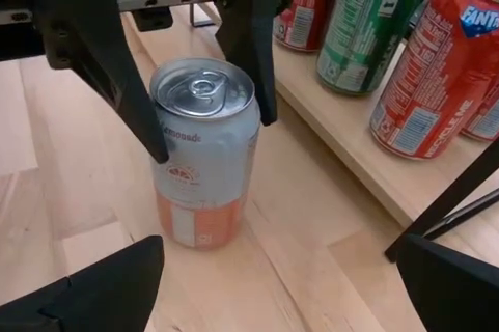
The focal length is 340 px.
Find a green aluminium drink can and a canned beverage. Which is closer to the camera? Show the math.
Green aluminium drink can: pixel (366, 29), depth ≈ 26.5 cm
Canned beverage: pixel (203, 89), depth ≈ 17.3 cm
Compare the depths: 17.3 < 26.5
Closer: canned beverage
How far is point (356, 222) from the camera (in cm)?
28.5
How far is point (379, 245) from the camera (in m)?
0.272
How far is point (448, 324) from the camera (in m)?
0.083
